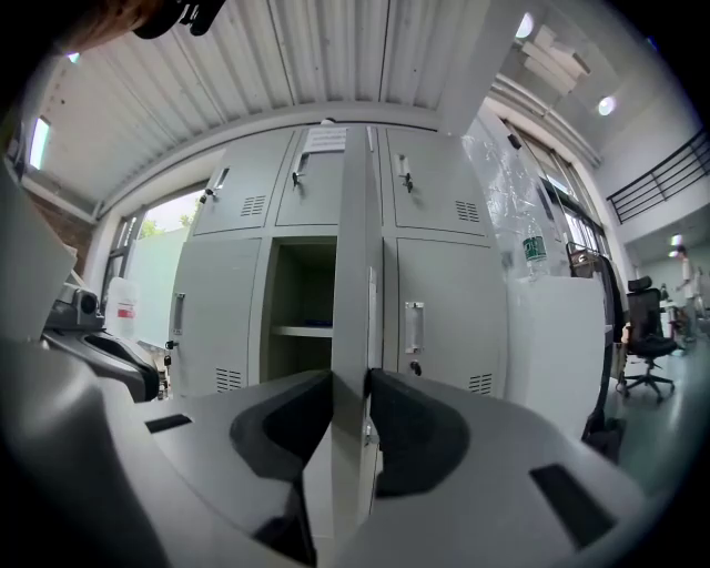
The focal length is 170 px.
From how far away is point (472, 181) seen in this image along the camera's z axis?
0.404 meters

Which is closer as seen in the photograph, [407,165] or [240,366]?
[240,366]

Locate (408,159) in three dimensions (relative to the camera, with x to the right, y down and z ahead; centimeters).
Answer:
(16.3, -37.9, 41.6)

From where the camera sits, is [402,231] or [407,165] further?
[407,165]

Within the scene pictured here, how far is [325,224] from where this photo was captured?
37.1 centimetres

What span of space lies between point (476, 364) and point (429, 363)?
0.390ft

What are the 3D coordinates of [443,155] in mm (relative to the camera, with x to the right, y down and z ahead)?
(288, -423, 424)

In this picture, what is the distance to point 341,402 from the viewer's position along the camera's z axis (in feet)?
0.323

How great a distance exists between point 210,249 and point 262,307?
0.760ft

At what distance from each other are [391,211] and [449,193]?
192 mm

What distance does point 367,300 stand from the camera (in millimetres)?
105

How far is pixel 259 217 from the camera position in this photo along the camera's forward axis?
378 mm

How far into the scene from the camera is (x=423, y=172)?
0.405 meters

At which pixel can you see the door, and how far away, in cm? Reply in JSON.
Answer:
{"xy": [356, 277], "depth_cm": 10.7}

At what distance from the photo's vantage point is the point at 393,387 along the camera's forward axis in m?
0.080

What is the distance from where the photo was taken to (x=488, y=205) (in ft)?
1.275

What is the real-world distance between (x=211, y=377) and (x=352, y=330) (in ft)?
1.405

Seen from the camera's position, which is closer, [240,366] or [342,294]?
[342,294]
